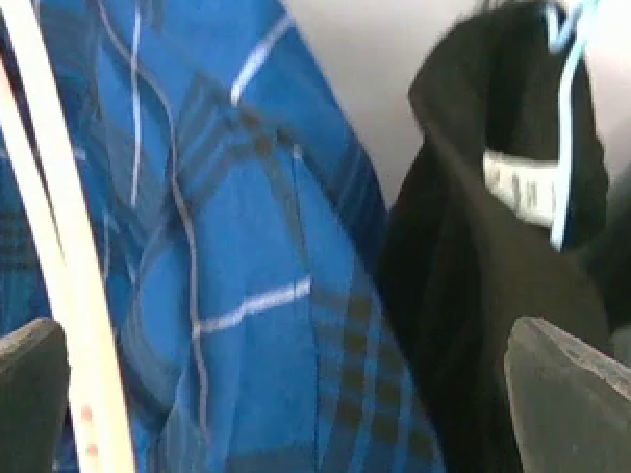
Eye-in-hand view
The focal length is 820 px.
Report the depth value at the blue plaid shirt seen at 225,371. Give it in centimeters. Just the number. 23.8
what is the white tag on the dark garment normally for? it usually shows things like the brand, size or care instructions.
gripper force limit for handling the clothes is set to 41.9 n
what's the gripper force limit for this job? 41.9 n
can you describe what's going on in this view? a blue plaid garment fills much of the left and middle, with a black garment that has a white tag to its right. pale bars run down the left side and a thin light blue piece hangs at the top right. two grey gripper fingers poke in from the lower left and right edges.
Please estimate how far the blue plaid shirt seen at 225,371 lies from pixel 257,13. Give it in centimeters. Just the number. 10.9
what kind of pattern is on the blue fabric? it has a plaid pattern with dark bands and thin white lines.
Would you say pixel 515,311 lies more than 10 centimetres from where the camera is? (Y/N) Y.
